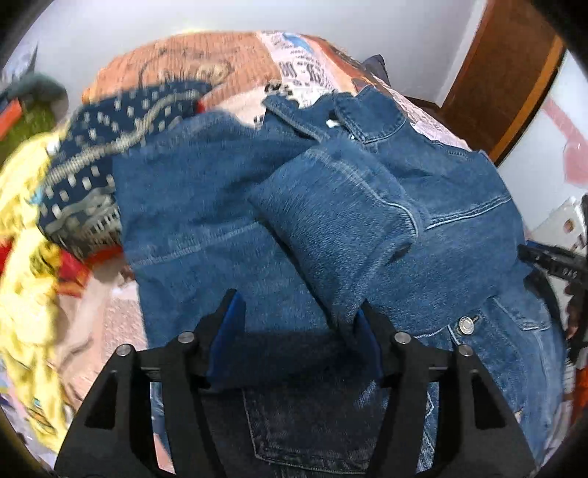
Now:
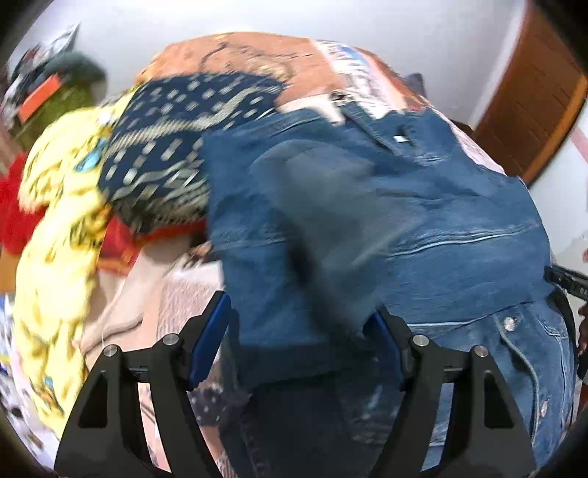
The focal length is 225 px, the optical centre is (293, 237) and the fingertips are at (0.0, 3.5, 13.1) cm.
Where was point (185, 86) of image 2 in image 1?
[112, 106]
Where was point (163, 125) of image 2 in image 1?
[85, 153]
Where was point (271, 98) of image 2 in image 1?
[187, 104]
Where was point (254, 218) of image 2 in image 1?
[162, 234]
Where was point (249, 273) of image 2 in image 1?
[156, 290]
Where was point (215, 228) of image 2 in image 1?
[127, 248]
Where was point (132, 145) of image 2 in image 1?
[59, 180]
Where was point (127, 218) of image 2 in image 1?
[66, 247]
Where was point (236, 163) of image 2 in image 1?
[139, 181]
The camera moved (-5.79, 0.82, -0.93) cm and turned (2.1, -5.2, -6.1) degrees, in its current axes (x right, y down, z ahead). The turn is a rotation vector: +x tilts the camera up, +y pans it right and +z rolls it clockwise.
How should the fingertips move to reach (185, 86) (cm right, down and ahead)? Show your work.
Match in image 1: (112, 106)
Lens distortion: too large to triangulate
Depth ~ 20.4 cm
Right of the camera ~ -13.1 cm
Down from the camera ~ -18.3 cm
From the fingertips = (right, down, depth) - fingertips = (-13.1, -18.3, 20.4) - (0.0, 3.5, 13.1) = (-13.1, -21.8, 7.3) cm
Between the fingers? no
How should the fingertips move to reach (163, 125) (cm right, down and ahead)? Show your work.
Match in image 1: (85, 153)
Lens distortion: too large to triangulate
Depth ~ 16.6 cm
Right of the camera ~ -12.2 cm
Down from the camera ~ -10.5 cm
From the fingertips = (right, down, depth) - fingertips = (-12.2, -10.5, 16.6) - (0.0, 3.5, 13.1) = (-12.2, -14.0, 3.5) cm
Between the fingers? no
